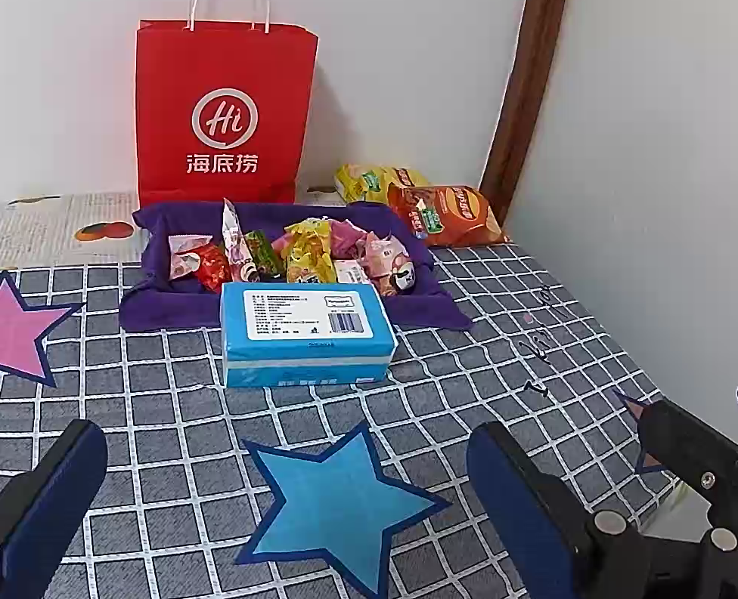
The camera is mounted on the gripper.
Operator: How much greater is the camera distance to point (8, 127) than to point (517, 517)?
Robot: It's 404 mm farther away.
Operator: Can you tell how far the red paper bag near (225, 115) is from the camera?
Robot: Approximately 535 mm.
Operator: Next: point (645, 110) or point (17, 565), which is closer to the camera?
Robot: Point (17, 565), I think.
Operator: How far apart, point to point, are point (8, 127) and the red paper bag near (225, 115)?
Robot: Around 343 mm.
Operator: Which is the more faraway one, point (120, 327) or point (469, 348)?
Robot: Looks like point (469, 348).
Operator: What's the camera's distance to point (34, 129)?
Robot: I'd say 517 mm.
